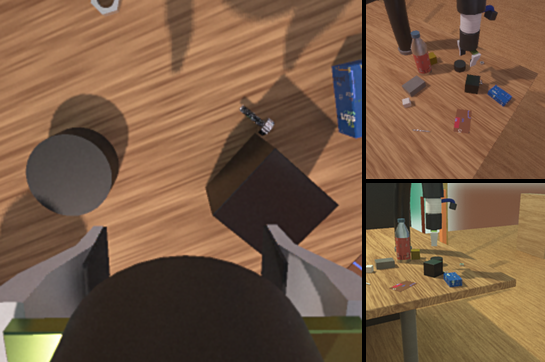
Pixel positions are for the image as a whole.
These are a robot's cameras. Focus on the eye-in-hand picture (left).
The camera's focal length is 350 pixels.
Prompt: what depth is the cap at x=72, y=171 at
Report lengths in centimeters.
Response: 21.5 cm

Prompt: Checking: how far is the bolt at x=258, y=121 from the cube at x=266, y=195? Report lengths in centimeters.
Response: 5.7 cm

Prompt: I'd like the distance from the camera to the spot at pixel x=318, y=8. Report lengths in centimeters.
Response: 21.5 cm

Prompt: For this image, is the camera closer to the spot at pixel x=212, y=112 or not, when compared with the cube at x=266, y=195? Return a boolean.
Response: false

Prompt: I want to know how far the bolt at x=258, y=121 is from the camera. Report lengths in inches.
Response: 9.0 in

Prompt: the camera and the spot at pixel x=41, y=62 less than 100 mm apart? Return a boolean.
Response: false

